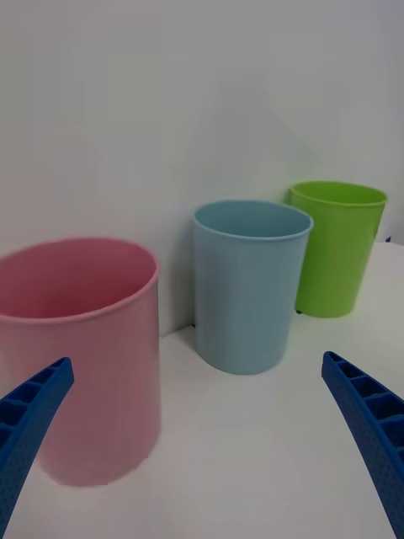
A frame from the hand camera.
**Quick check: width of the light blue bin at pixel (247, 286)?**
approx. 14.5 centimeters

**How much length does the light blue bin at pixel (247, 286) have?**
approx. 26.7 centimeters

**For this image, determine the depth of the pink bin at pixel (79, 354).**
approx. 26.3 centimeters

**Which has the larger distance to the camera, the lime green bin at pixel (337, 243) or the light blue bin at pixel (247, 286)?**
the lime green bin

